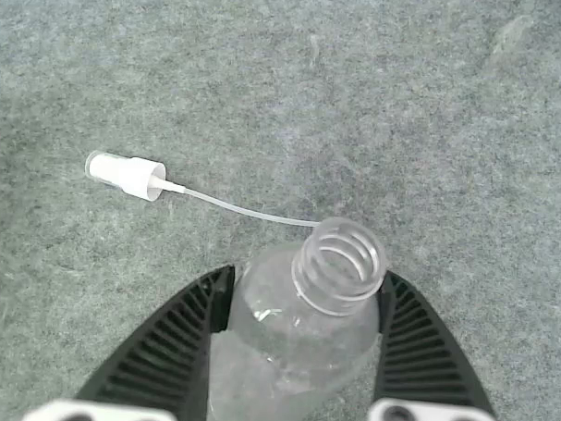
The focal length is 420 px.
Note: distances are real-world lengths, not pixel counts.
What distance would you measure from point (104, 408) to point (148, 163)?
0.203 m

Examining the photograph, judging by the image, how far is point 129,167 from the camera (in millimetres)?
259

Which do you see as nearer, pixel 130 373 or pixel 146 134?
pixel 130 373

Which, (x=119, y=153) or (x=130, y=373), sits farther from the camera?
(x=119, y=153)

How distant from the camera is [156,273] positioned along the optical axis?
254 millimetres

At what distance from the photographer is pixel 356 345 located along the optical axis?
0.125 metres

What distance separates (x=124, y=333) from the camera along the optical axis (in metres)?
0.236

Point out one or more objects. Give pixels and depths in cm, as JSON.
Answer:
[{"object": "held bottle", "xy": [292, 362], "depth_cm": 12.6}]

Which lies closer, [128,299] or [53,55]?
[128,299]

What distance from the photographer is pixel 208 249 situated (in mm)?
263

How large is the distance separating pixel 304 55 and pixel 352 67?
3.9 cm

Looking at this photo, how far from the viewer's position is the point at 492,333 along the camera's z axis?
251mm

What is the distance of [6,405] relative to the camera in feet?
0.719

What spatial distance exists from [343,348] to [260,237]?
0.489 feet

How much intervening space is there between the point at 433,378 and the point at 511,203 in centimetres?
24.0

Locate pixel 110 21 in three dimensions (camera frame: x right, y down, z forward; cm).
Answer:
(-13.7, -15.2, 34.2)

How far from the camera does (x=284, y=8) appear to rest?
35.3 centimetres

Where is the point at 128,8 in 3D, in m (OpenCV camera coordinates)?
(-0.125, -0.165, 0.347)
